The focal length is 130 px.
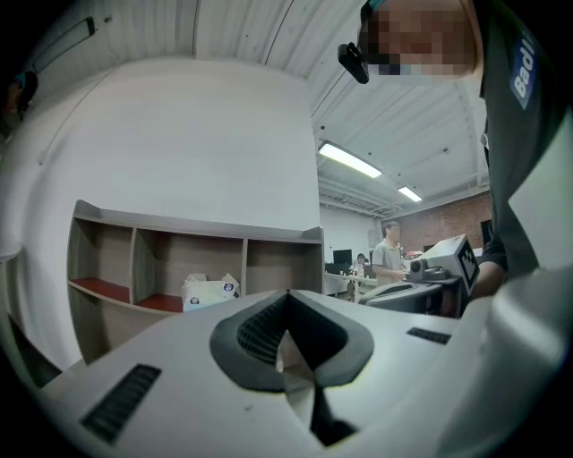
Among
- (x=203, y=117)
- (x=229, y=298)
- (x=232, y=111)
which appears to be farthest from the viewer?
(x=232, y=111)

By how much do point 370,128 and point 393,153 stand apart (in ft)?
2.79

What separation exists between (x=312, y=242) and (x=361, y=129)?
2126mm

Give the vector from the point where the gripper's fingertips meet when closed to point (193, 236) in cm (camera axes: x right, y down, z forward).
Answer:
(-28.6, -2.5, 24.7)

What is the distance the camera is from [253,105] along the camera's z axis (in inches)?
24.14

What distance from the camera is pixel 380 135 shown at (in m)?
1.62

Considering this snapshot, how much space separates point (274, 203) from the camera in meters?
0.55

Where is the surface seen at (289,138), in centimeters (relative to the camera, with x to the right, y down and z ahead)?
(1.4, -48.5, 65.8)

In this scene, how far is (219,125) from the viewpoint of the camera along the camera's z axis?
1.689ft

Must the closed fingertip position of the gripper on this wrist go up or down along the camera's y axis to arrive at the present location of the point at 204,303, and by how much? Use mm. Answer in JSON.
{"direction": "down", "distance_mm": 134}

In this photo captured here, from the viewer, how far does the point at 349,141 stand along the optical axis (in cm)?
186.1

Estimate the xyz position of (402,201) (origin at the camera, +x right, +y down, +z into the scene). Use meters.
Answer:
(4.142, -0.916, 3.952)

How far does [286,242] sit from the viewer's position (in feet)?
1.37

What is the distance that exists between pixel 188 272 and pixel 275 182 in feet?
1.59

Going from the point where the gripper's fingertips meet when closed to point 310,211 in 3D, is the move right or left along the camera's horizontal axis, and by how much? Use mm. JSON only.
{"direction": "right", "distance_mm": 99}

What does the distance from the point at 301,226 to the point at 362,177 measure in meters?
3.06

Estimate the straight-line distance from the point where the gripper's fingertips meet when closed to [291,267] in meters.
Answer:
0.43

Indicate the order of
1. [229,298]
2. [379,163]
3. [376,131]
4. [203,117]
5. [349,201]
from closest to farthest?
[229,298] < [203,117] < [376,131] < [379,163] < [349,201]

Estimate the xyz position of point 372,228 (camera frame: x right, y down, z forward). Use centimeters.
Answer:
(349.0, 5.9, 496.7)

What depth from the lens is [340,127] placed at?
160.9 cm

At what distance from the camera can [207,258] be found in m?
0.41

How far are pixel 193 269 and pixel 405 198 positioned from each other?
5471 mm

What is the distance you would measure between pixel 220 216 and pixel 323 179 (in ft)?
9.64

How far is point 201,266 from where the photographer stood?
401mm

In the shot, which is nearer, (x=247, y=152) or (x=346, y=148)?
(x=247, y=152)

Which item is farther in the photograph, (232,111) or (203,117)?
(232,111)

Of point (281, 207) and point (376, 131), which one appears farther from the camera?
point (376, 131)
